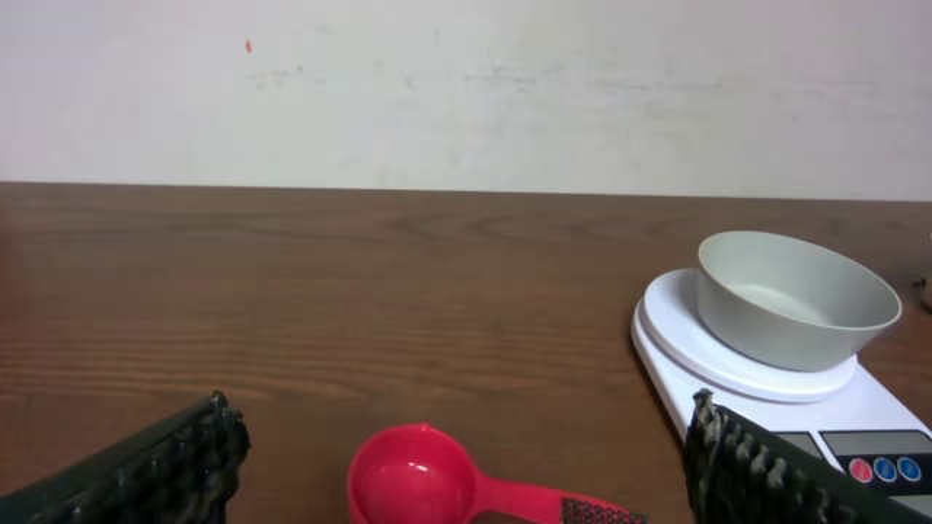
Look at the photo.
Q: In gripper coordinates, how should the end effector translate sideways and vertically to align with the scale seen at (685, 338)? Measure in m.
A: Right by 0.148 m, down by 0.117 m.
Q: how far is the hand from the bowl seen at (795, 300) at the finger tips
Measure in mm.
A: Roughly 362 mm.
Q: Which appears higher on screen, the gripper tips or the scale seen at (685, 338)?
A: The scale seen at (685, 338).
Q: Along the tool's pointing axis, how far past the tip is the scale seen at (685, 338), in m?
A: Roughly 0.197 m.
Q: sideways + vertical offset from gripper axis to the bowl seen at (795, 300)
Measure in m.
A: Right by 0.248 m, down by 0.111 m.
